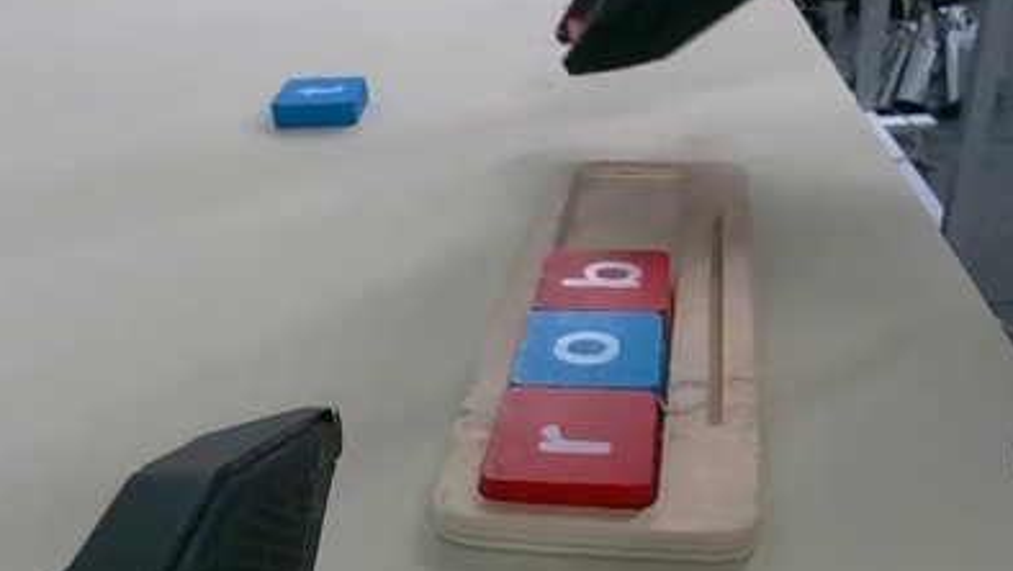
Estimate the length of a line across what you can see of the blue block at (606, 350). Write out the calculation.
True size ≈ 3.0 cm
Opposite edges: (521, 347), (665, 353)
Size in the image = √((665 - 521)² + (353 - 347)²) = 144 px
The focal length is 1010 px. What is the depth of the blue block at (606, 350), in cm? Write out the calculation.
Depth = focal length · true size / size in the image = 1010 · 3.0 / 144 = 21.0 cm
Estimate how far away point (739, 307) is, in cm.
23.5
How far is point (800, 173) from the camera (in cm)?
31.1
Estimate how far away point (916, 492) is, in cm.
19.1
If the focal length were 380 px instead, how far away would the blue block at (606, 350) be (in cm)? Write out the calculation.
Depth = focal length · true size / size in the image = 380 · 3.0 / 144 = 7.9 cm
